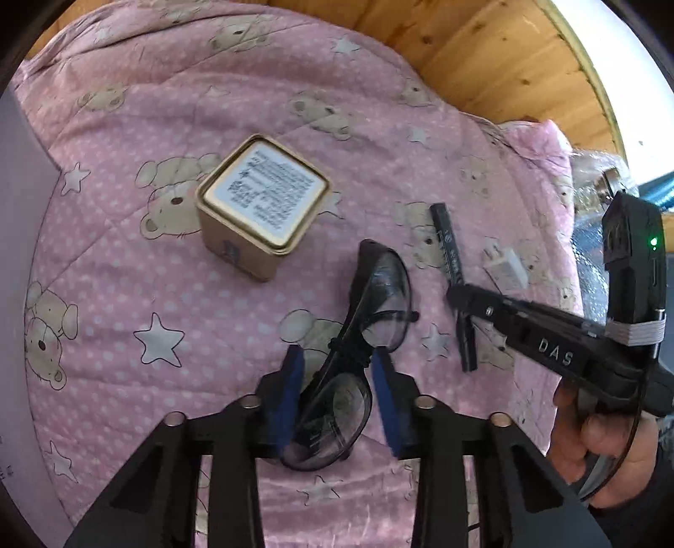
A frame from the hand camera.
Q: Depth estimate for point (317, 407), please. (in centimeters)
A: It's about 11.4 cm away.
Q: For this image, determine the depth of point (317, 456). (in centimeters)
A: Around 11.2 cm.
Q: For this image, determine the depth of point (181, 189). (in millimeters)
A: 123 mm, roughly.
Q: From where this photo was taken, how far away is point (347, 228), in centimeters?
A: 16.2 cm from the camera.
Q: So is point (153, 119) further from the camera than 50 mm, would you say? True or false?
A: true
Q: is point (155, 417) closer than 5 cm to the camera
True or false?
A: false
